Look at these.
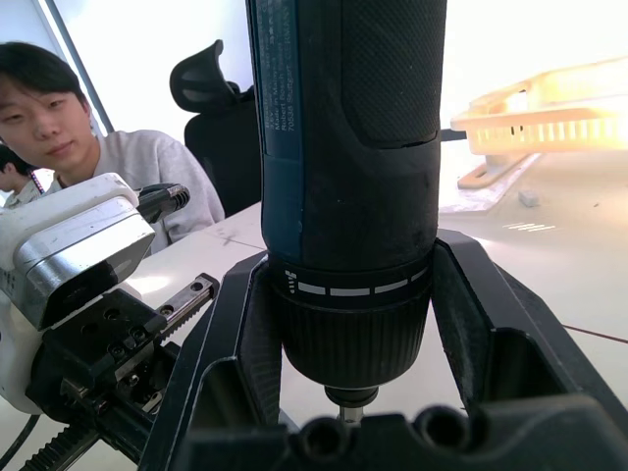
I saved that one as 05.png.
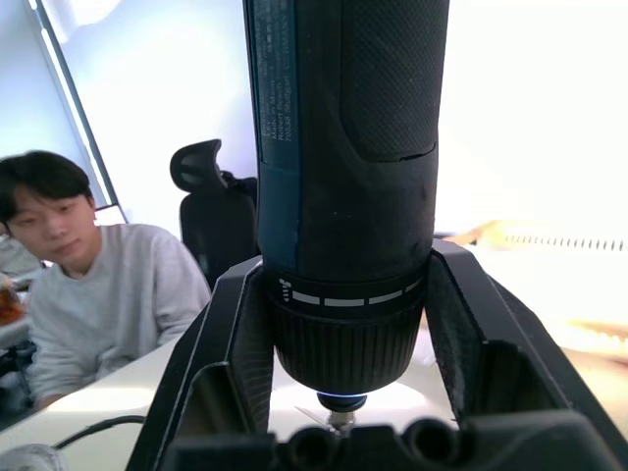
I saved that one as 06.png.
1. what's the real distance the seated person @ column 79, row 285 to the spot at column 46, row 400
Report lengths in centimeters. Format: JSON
{"estimate_cm": 24.6}
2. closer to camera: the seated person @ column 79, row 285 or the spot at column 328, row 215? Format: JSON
{"estimate": "spot at column 328, row 215"}
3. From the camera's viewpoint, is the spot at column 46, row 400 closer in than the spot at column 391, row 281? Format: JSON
{"estimate": false}
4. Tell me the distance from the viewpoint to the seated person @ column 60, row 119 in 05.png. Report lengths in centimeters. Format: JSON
{"estimate_cm": 79.3}
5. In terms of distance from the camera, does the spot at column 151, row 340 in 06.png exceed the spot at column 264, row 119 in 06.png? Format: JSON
{"estimate": true}
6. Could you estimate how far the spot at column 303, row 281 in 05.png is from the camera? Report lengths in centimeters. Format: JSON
{"estimate_cm": 7.7}
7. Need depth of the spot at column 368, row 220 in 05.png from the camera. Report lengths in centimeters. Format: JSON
{"estimate_cm": 7.0}
